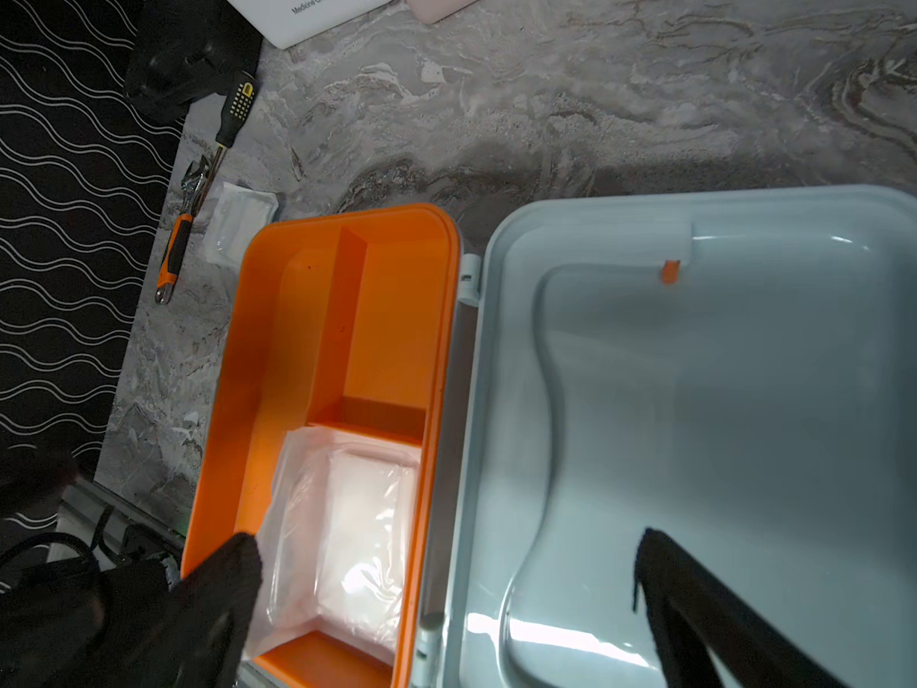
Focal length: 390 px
the lid at (720, 380) lateral position vs fingertips (centimeters; positive means right) = +11.1
the orange tray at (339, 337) sideways correction (centimeters; use signs: + is right) = -6.9
gripper advance to level with the orange tray (centimeters) = 14.0
estimated depth of the lid at (720, 380) (centimeters) = 16.2
